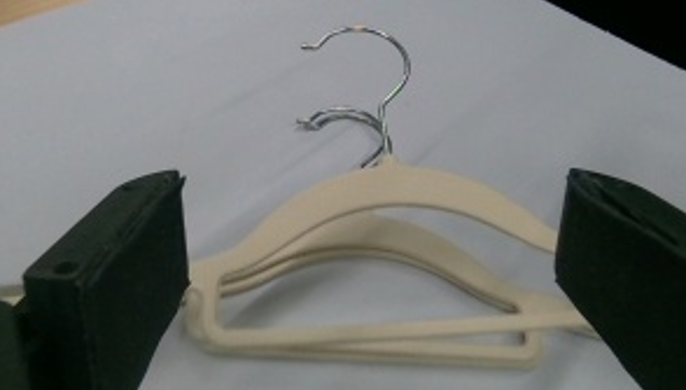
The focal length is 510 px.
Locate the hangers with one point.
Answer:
(432, 185)

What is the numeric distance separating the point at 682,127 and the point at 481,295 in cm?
22.3

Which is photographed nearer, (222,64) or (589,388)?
(589,388)

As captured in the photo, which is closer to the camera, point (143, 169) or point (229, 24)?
point (143, 169)

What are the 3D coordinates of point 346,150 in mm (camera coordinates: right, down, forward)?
(2, -26, 293)

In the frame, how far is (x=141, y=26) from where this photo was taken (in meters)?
0.334

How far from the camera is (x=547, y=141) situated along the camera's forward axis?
325 mm

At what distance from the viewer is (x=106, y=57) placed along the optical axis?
0.309m

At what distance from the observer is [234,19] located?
355 mm

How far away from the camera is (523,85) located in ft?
1.181

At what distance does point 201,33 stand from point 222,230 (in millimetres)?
163

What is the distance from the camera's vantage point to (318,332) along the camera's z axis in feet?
0.726

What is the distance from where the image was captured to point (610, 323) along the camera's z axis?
87 millimetres

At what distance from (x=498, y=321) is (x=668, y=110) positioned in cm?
24.0

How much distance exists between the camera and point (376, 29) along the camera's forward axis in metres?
0.375

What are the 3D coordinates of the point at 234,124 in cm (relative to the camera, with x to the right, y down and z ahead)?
(-6.4, -4.1, 29.1)

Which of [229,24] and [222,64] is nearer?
[222,64]

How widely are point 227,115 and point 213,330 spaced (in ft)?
0.441
